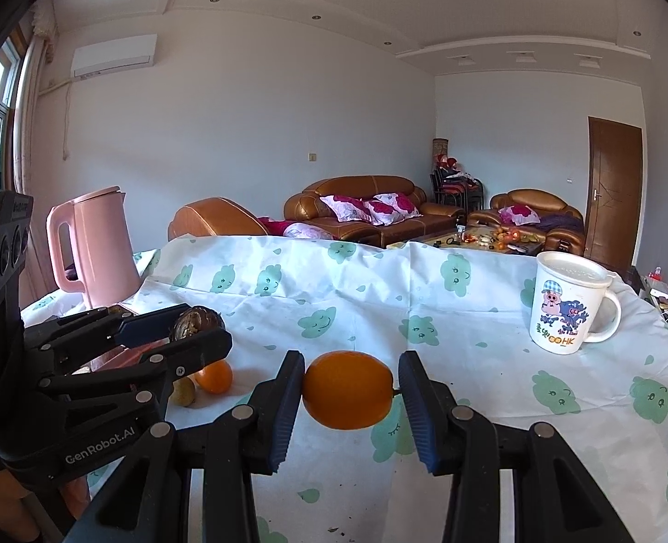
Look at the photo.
Question: Measure the worktop near (484, 317) to the orange near (348, 390), straight line. (Unit: m) Tell me briefly.
Answer: The distance is about 0.29 m.

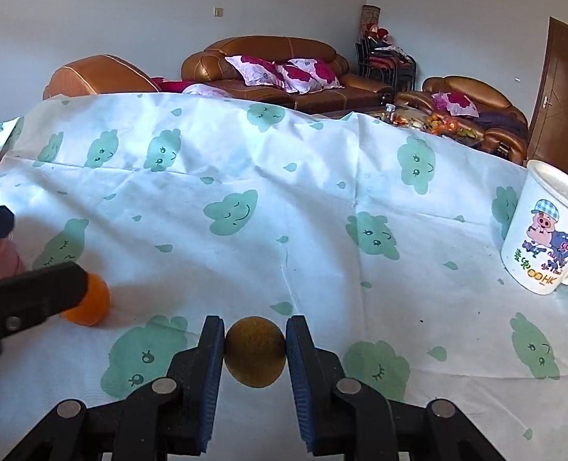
Question: Measure the point at (218, 203) to the small brownish fruit near (255, 359), straight line. (Unit: m) Tell me briefly.
Answer: The distance is about 0.19 m.

